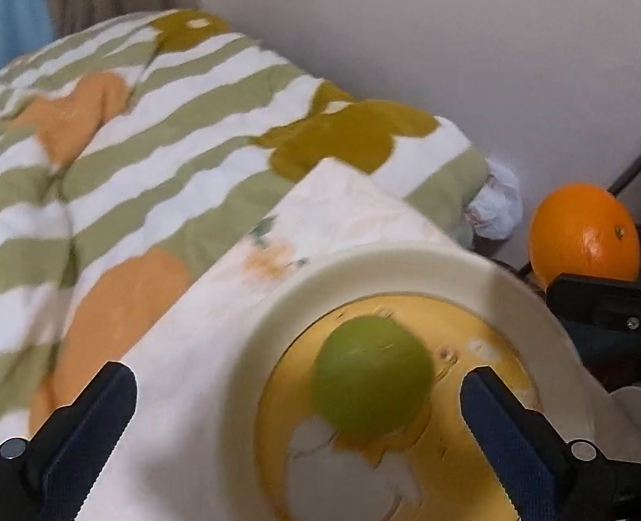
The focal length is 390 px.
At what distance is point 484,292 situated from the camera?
21.3cm

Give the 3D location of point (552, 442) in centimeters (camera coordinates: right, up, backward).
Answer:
(5.3, -4.1, -6.9)

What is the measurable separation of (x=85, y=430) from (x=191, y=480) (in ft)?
0.378

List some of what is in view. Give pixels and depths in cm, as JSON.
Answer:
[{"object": "lime", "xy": [371, 375], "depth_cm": 15.3}, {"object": "cream floral cloth", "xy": [190, 501], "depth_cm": 15.6}]

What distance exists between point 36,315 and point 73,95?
1.476 feet

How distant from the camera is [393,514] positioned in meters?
0.158

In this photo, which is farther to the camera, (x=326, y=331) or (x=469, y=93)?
(x=469, y=93)

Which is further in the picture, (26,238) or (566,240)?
(26,238)

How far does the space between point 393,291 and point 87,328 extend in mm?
313

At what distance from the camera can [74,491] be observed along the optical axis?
0.061 metres

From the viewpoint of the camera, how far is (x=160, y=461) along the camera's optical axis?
164 millimetres

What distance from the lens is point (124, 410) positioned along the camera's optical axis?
0.300 ft

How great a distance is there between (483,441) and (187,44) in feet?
2.755

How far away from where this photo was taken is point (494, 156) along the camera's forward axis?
67.7cm

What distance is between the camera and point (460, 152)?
1.501 ft

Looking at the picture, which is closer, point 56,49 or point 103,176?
point 103,176

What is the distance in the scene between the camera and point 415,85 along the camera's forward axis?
0.703m

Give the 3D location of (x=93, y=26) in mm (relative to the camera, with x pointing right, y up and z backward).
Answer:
(-596, 626, -762)
